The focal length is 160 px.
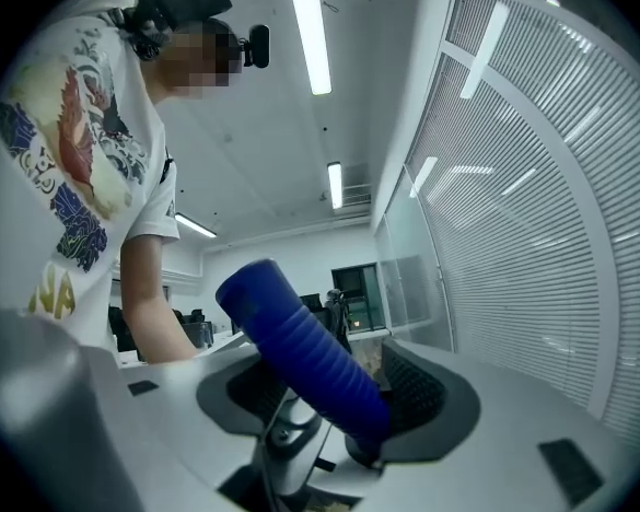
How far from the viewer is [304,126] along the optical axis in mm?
2250

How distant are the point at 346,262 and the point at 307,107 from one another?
3.328 metres

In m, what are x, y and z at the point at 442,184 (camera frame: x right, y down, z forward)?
(0.975, -0.586, 1.062)

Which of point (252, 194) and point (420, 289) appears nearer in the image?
point (420, 289)

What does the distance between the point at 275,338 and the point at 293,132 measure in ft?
10.143

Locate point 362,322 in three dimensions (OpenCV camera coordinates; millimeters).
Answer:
(1105, 1748, 4055)

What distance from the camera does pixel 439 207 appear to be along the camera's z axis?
46.50 inches

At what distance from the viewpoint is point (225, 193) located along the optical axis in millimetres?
3274

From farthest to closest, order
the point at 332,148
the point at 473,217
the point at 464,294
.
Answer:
1. the point at 332,148
2. the point at 464,294
3. the point at 473,217

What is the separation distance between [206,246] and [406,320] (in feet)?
18.305

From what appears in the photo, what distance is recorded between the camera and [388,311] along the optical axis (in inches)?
139.27

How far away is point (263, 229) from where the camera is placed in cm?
445.3

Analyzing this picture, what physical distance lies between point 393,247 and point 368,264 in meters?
1.483

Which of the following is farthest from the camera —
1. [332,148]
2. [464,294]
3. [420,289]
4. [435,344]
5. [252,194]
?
[252,194]

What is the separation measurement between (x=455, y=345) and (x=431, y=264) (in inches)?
32.13

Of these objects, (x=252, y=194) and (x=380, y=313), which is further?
(x=380, y=313)

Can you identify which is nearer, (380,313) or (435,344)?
(435,344)

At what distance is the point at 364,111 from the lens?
6.853ft

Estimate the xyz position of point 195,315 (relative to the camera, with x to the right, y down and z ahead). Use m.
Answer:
(-3.154, 1.474, 3.517)

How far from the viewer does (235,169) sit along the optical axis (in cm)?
275.1

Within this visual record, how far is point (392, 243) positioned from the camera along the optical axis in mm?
2647

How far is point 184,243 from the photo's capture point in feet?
13.429

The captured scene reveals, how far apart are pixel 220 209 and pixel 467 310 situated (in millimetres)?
4813
